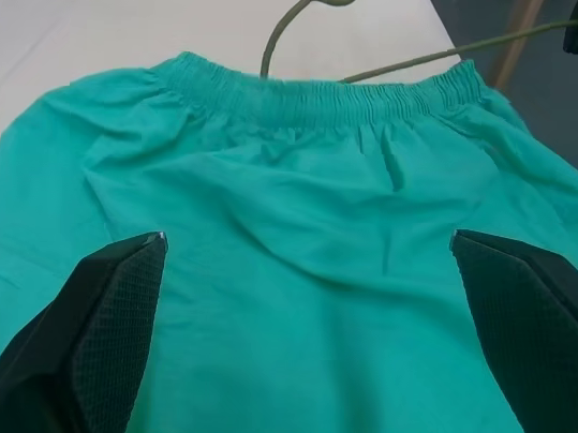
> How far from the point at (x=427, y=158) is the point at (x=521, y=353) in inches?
Straight line: 7.2 in.
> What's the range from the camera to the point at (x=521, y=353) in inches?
I'd say 3.1 in.
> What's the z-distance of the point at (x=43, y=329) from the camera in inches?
The point at (x=43, y=329) sits about 2.5 in away.
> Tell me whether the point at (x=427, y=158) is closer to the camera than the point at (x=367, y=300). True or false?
false
